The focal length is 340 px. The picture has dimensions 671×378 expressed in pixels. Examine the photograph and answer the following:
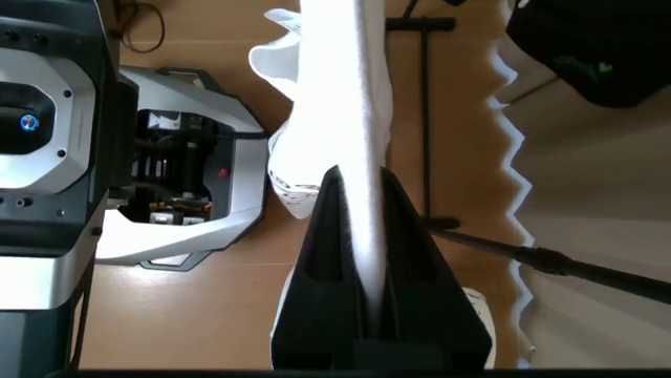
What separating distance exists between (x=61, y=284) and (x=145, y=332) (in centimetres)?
91.2

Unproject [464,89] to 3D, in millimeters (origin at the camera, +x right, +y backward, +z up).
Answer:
(455, -1176, 338)

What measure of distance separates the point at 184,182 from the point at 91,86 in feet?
2.148

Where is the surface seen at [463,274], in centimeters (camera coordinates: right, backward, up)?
(44.8, -116.7, -30.0)

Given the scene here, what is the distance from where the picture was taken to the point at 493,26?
118.1 centimetres

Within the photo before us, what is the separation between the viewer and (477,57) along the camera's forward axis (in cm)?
117.9

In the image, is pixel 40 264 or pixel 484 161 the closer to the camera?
pixel 40 264

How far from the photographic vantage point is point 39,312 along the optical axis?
31.6 centimetres

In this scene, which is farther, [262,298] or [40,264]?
[262,298]

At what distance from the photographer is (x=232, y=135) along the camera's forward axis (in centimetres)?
94.4

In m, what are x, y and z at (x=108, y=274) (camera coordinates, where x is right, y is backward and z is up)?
(-0.727, -1.082, -0.281)

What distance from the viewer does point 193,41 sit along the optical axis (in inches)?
44.97

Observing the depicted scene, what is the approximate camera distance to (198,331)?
3.578 feet

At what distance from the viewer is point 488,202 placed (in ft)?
3.844

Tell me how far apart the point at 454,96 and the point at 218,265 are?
3.205ft

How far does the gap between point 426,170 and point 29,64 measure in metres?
1.036

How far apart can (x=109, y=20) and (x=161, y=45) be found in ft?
2.978

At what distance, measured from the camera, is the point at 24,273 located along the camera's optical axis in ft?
1.026

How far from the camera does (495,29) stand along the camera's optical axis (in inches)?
46.51

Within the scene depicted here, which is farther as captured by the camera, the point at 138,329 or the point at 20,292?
the point at 138,329

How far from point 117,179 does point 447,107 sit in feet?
3.390
